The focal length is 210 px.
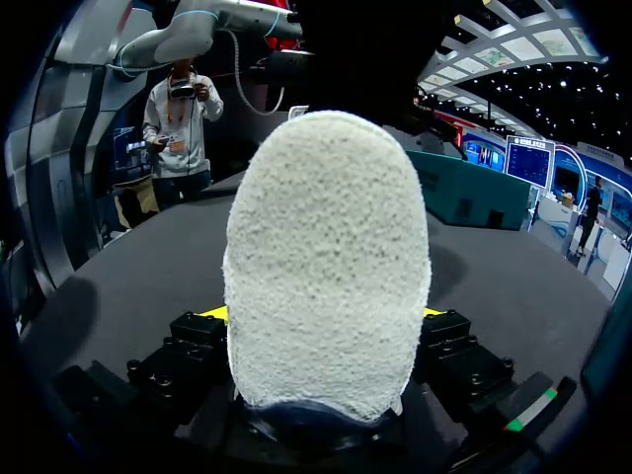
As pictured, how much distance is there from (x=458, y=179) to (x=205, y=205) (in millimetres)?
535

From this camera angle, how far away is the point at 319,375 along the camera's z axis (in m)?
0.046

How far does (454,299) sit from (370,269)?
0.191 m

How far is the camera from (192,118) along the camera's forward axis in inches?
37.20

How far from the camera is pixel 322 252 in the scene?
0.050 meters

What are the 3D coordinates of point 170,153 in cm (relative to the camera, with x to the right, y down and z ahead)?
(-85.9, -43.3, 93.6)

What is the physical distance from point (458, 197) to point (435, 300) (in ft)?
0.940

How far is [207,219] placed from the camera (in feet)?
1.110

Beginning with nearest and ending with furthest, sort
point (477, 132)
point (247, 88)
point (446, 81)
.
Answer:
1. point (247, 88)
2. point (446, 81)
3. point (477, 132)

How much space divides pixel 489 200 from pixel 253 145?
2539mm

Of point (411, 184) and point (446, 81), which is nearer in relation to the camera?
point (411, 184)

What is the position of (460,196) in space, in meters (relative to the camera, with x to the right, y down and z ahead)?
(0.295, -0.066, 0.358)

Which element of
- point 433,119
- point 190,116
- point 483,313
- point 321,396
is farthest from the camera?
point 190,116

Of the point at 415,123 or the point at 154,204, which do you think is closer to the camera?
the point at 415,123

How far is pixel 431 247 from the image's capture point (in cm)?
28.6

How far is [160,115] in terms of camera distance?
0.822m

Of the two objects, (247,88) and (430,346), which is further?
(247,88)

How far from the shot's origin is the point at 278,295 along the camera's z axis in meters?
0.051

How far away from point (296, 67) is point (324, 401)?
15.3 cm

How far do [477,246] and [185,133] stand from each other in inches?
54.36

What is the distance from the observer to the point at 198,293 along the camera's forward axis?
0.169m

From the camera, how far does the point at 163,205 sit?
1027mm

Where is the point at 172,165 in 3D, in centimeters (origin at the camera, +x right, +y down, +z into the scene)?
(-84.8, -36.4, 96.2)
